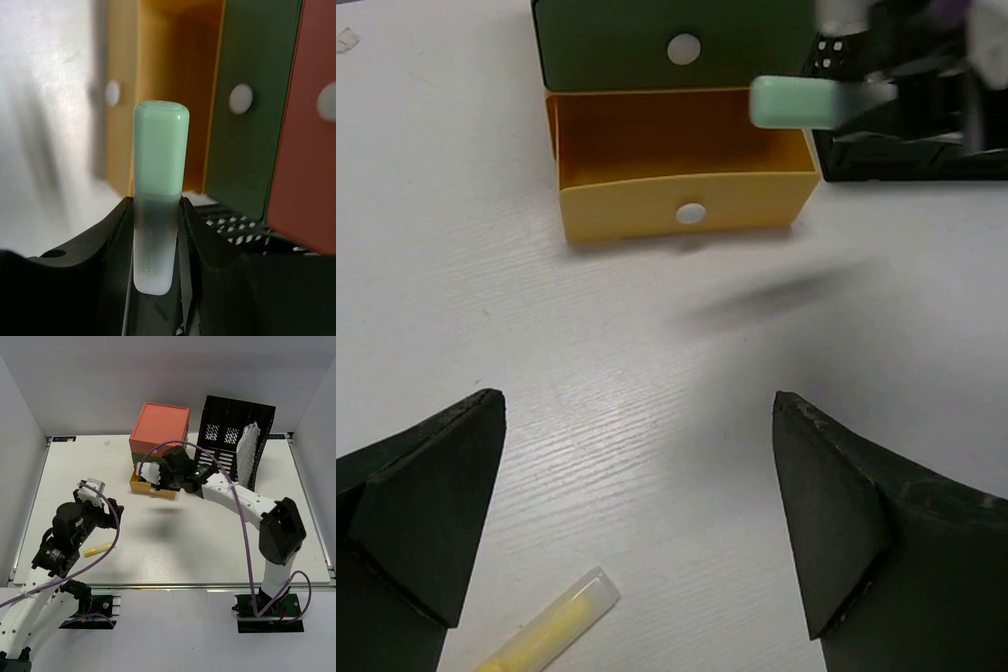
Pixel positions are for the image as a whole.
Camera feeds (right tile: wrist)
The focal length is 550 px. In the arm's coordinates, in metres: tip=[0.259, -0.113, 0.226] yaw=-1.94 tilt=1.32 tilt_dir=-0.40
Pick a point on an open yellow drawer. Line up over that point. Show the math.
Open yellow drawer: pixel (639, 210)
Going straight down, the gripper lands at: (615, 514)
Gap right in the picture ≈ 0.010 m
Gap up in the picture ≈ 0.205 m
Picture right, in the arm's axes = (cos(yaw), sin(yaw)) = (cos(-1.94), sin(-1.94)) = (-0.361, -0.933)
Picture up, in the arm's axes = (-sin(yaw), cos(yaw)) = (0.933, -0.361)
Move = gap right × picture right + gap up × picture up = 0.010 × (-0.361, -0.933) + 0.205 × (0.933, -0.361) = (0.188, -0.083) m
Target = tip + move = (0.259, -0.113) + (0.188, -0.083) = (0.447, -0.196) m
Distance to move = √(0.188² + (-0.083)²) = 0.206 m
Already lined up (within 0.02 m)? 0.206 ≥ 0.02, so no
